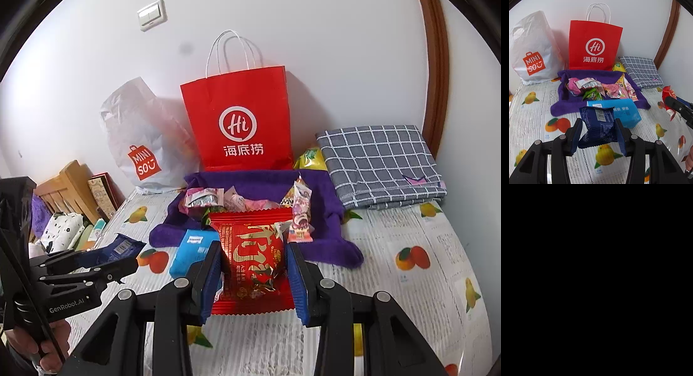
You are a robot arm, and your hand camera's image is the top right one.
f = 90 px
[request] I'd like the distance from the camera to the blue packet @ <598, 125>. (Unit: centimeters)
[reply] ~10 centimeters
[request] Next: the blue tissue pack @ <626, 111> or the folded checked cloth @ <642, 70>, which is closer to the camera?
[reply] the blue tissue pack
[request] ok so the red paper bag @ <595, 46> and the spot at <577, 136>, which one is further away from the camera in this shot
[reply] the red paper bag @ <595, 46>
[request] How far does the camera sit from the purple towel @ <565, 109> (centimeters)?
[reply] ~25 centimeters
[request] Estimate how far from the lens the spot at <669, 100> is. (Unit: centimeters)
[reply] ~12 centimeters
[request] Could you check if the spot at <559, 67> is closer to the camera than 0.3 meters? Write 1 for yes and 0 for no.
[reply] 0
